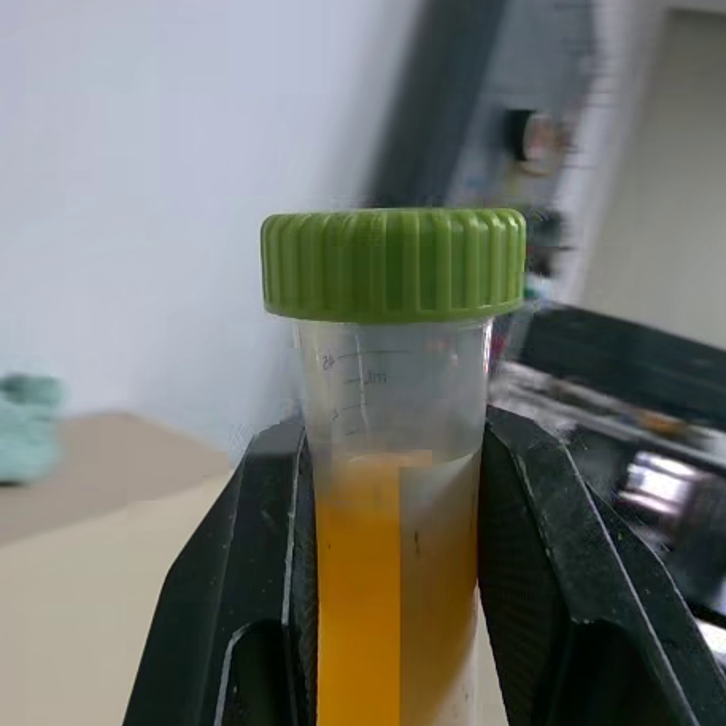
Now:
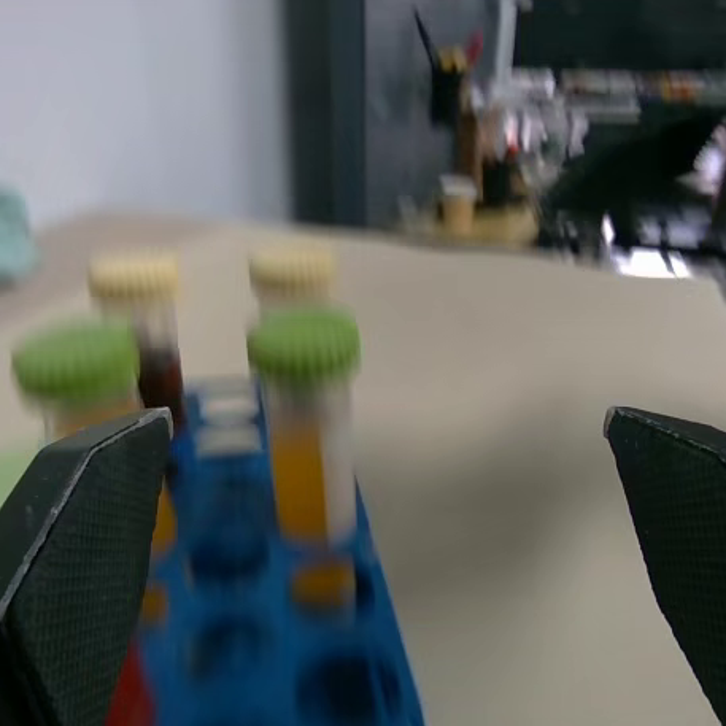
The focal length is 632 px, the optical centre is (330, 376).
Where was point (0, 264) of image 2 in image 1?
[20, 459]
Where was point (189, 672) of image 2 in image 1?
out of view
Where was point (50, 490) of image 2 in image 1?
on the gripper
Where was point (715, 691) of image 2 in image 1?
on the gripper
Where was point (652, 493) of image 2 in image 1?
on the gripper
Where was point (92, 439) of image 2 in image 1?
on the gripper
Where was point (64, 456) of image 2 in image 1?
on the gripper
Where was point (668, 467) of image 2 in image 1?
on the gripper
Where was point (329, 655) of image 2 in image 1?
out of view
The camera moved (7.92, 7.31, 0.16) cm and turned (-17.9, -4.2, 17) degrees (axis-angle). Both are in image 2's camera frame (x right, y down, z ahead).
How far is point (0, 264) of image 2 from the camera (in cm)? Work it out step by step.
Match in image 1: (20, 459)
Lens distortion: small
Without the rotation = (20, 459) rotated by (17.9, 4.2, -17) degrees = (86, 341)
Parallax in x = 86 - 0 = 86 px
Pixels from centre = 86 - 330 = -244 px
Depth = (focal length × move right - pixels from centre × move ahead) / parallax = (632 × 7.92 - (-244) × 0.16) / 86 = (5005.44 - (-39.04)) / 86 = 5044.48 / 86 = 58.7 cm
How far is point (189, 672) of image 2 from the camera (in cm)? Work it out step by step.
Match in image 1: out of view, so can't triangulate
Estimated depth ≈ 16.7 cm
